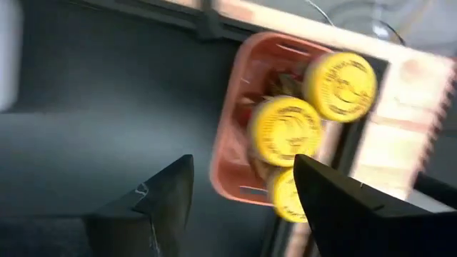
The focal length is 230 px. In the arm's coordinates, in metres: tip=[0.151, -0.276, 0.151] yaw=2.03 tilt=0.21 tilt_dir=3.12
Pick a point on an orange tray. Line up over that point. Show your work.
Orange tray: at (272, 51)
Going straight down, the gripper lands at: (226, 125)
Error right in the picture ≈ 0.045 m
Error up in the picture ≈ 0.070 m
Picture right, in the arm's axes = (cos(yaw), sin(yaw)) = (cos(2.03), sin(2.03)) = (-0.443, 0.896)
Picture up, in the arm's axes = (-sin(yaw), cos(yaw)) = (-0.896, -0.443)
Move = error right * picture right + error up * picture up = 0.045 * (-0.443, 0.896) + 0.070 * (-0.896, -0.443) = (-0.083, 0.009) m
Goal = tip + move = (0.151, -0.276) + (-0.083, 0.009) = (0.068, -0.267) m
Distance to move = sqrt((-0.083)^2 + 0.009^2) = 0.083 m
Lined up already (within 0.02 m)? 0.083 >= 0.02, so no
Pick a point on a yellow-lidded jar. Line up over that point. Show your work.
Yellow-lidded jar: at (340, 83)
Going straight down, the gripper lands at: (226, 125)
Error right in the picture ≈ 0.075 m
Error up in the picture ≈ 0.040 m
Picture right, in the arm's axes = (cos(yaw), sin(yaw)) = (cos(2.03), sin(2.03)) = (-0.443, 0.896)
Picture up, in the arm's axes = (-sin(yaw), cos(yaw)) = (-0.896, -0.443)
Move = error right * picture right + error up * picture up = 0.075 * (-0.443, 0.896) + 0.040 * (-0.896, -0.443) = (-0.069, 0.049) m
Goal = tip + move = (0.151, -0.276) + (-0.069, 0.049) = (0.082, -0.227) m
Distance to move = sqrt((-0.069)^2 + 0.049^2) = 0.085 m
Lined up already (within 0.02 m)? 0.085 >= 0.02, so no
